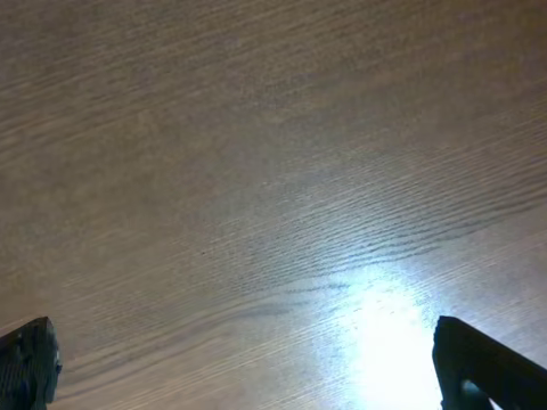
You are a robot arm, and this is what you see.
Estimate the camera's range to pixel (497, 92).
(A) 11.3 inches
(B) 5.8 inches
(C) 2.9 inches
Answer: (A) 11.3 inches
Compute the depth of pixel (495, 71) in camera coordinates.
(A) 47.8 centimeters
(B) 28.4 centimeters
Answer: (B) 28.4 centimeters
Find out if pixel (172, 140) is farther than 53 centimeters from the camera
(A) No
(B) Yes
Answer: (A) No
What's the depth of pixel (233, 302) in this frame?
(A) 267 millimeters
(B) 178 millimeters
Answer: (A) 267 millimeters
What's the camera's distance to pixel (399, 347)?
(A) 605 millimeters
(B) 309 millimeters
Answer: (B) 309 millimeters
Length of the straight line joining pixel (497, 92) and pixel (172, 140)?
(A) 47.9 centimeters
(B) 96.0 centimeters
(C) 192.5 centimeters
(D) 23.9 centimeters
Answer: (D) 23.9 centimeters
